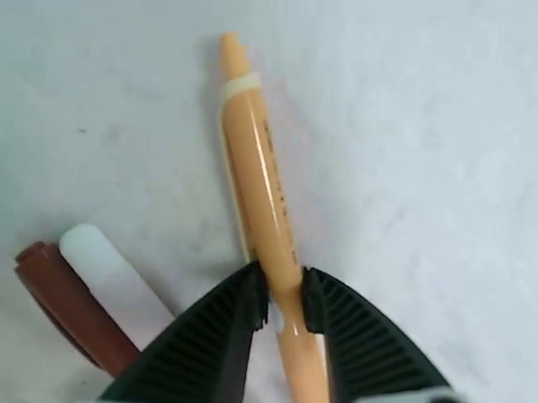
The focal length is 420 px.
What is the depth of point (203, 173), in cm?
13.0
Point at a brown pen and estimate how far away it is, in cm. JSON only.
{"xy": [66, 305], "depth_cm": 12.7}
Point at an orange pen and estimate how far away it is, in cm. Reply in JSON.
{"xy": [254, 170], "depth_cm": 12.3}
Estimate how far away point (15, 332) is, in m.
0.138
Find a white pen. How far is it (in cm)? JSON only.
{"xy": [109, 276], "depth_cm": 13.0}
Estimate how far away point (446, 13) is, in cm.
12.2
